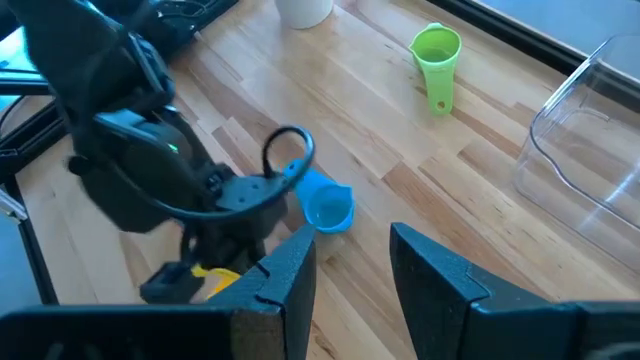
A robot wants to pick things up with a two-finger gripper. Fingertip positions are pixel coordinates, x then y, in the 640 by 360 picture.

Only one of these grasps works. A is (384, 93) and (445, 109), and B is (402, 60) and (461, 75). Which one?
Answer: B

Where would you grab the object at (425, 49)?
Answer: [[412, 80], [467, 63]]

